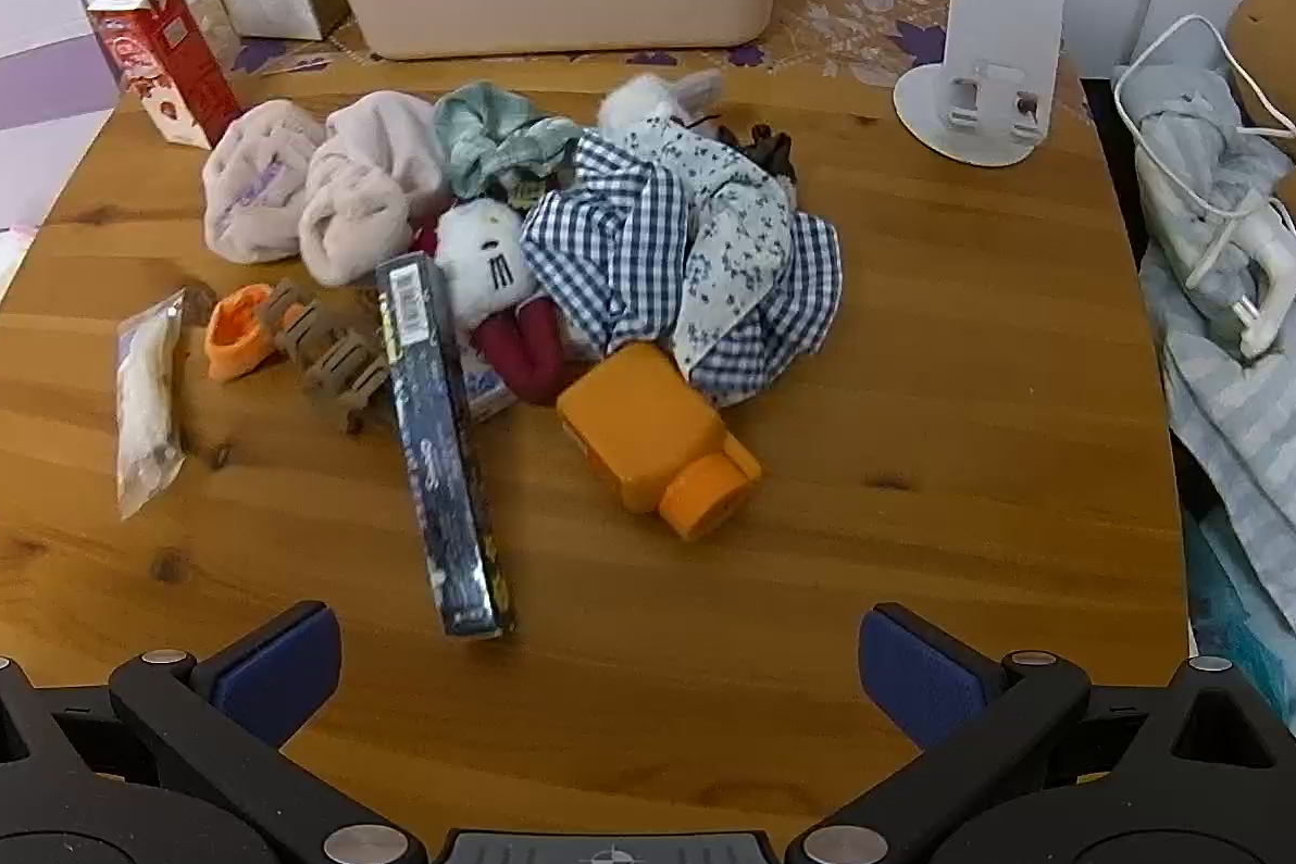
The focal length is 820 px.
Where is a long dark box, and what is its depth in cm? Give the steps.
Pixel: (444, 451)
Edge pixels: (403, 254), (474, 638)
Span in the image = √((474 − 403)² + (638 − 254)²) = 391 px
Actual span ≈ 15.5 cm
Depth = focal length × actual span ÷ span in the image = 820 × 15.5 ÷ 391 = 32.5 cm
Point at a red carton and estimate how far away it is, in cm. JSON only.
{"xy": [165, 61], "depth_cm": 40.5}
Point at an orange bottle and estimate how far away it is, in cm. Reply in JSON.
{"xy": [659, 442], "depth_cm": 30.7}
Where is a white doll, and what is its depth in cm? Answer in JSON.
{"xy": [491, 266], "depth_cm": 33.3}
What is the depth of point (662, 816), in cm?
28.0
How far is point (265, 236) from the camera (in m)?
0.38
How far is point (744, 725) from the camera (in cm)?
29.3
